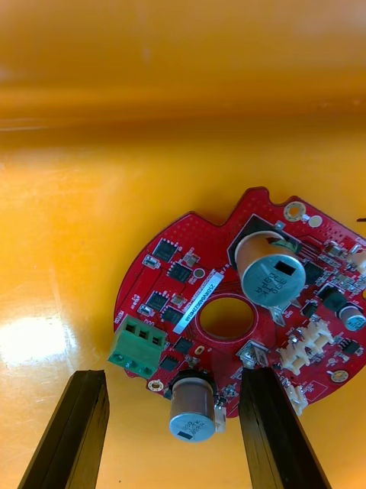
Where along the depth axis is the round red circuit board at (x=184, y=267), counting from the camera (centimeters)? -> 9.7 centimeters
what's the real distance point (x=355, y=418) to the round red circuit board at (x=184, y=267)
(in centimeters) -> 12.5 centimeters
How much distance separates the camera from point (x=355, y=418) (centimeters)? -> 14.5 centimeters
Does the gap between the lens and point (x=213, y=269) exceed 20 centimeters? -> no
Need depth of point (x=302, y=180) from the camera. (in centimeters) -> 9.4 centimeters
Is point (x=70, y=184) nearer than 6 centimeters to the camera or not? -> no
